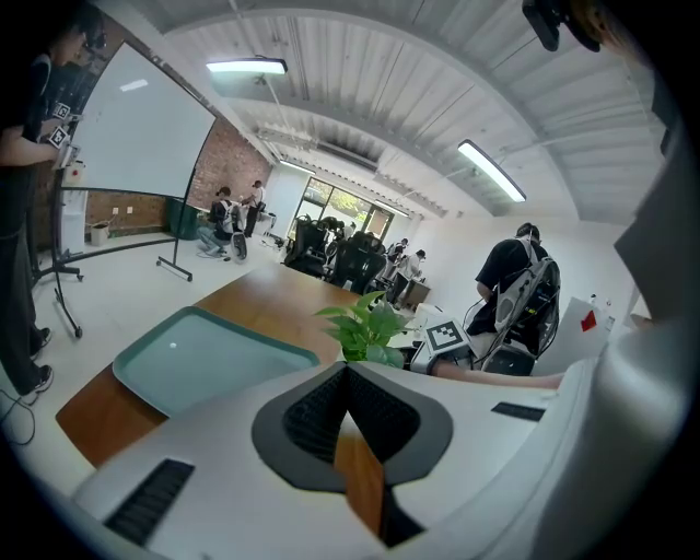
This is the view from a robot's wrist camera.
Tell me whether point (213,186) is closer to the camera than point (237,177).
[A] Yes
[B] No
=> A
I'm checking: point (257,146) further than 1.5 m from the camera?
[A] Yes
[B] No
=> A
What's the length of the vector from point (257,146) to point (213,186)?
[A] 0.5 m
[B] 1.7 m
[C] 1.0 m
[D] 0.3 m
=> B
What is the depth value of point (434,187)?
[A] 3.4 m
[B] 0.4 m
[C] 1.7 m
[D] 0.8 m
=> A
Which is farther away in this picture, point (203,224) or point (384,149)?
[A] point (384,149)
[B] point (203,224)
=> A
